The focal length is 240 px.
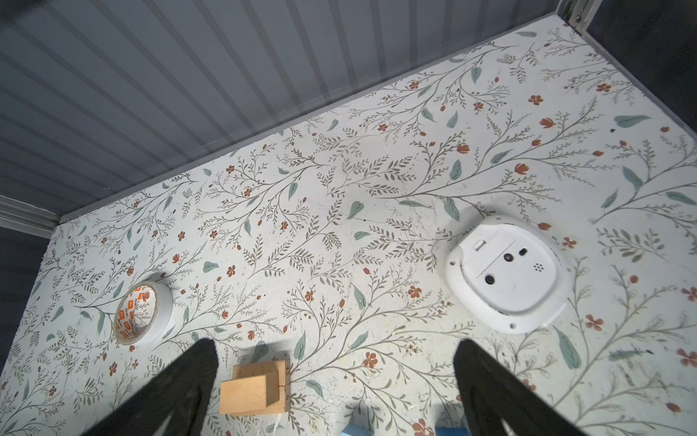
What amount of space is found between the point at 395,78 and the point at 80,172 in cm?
69.6

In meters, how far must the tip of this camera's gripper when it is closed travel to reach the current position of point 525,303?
0.225

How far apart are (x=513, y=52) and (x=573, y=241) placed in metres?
0.291

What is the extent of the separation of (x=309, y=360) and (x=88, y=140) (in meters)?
0.567

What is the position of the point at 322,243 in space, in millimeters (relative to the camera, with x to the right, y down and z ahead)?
(-20, 43, 361)

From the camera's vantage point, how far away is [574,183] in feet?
0.949

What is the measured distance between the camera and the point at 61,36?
331mm

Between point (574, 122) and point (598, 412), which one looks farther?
point (574, 122)

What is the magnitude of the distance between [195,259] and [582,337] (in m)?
0.516

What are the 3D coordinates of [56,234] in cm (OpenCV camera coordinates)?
(-66.7, 5.0, 57.9)

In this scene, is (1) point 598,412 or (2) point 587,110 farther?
(2) point 587,110

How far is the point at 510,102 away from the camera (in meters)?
0.354

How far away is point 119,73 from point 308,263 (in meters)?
0.407

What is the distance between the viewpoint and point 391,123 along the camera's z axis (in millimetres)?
406

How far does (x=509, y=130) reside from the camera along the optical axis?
0.339 m

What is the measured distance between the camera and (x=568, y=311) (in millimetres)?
247

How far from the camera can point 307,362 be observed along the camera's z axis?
0.998ft

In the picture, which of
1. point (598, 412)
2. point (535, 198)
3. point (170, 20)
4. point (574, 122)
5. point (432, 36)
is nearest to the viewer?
point (598, 412)

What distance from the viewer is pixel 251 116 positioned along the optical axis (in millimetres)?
491

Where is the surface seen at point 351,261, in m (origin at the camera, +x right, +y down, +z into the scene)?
(0.021, 0.063, 0.337)

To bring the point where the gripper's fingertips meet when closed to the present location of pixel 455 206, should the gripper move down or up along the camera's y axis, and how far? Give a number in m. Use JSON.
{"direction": "up", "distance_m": 0.057}

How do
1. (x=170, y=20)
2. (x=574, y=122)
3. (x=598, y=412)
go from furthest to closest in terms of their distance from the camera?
1. (x=170, y=20)
2. (x=574, y=122)
3. (x=598, y=412)

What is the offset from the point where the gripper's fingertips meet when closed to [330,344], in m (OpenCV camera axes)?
(-0.006, 0.104, 0.210)

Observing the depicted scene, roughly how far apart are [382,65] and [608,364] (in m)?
0.472

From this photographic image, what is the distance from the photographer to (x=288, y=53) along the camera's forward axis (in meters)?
0.401

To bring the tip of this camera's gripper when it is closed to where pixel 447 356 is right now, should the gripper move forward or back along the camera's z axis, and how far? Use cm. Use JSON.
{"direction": "forward", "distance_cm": 16.9}

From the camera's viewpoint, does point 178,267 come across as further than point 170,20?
Yes
